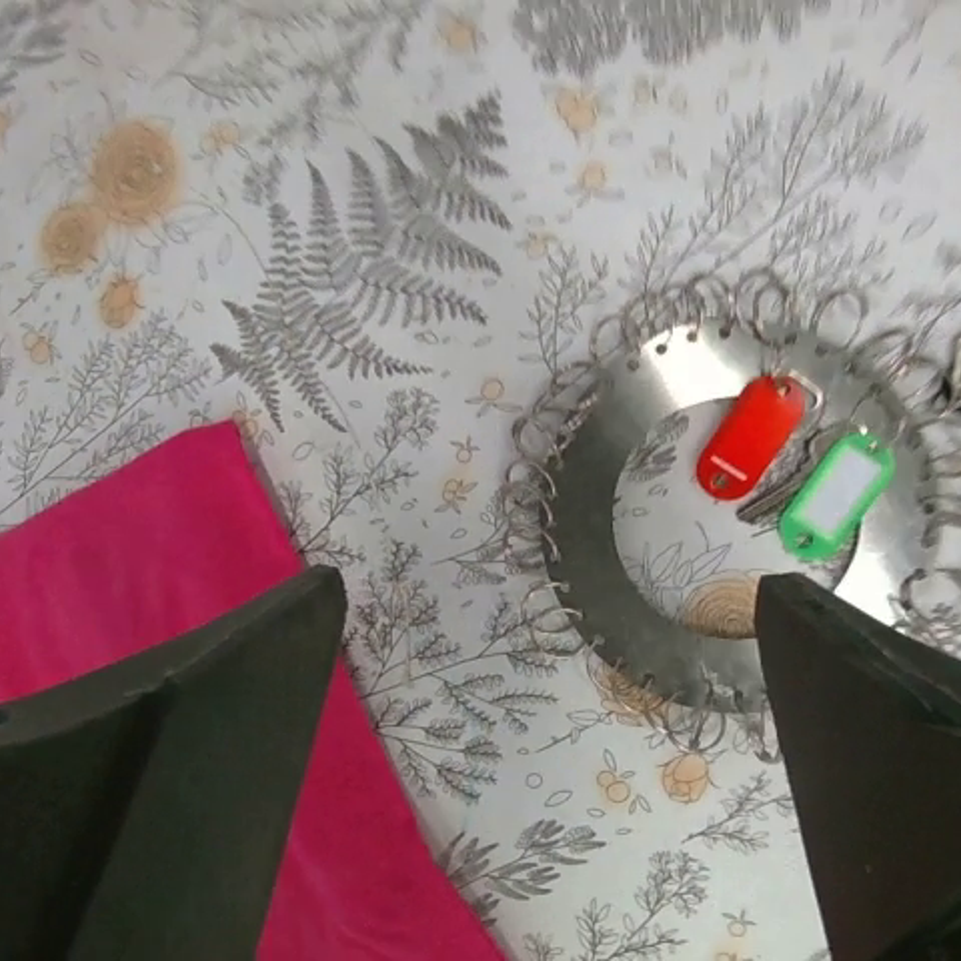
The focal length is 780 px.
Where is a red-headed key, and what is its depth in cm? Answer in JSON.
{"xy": [763, 419], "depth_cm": 27.0}
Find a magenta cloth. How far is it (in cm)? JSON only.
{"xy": [175, 539], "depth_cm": 30.4}
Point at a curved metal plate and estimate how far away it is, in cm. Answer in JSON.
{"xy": [677, 371], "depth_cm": 28.5}
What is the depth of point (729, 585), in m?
0.28
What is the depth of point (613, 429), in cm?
28.8
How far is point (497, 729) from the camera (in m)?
0.30
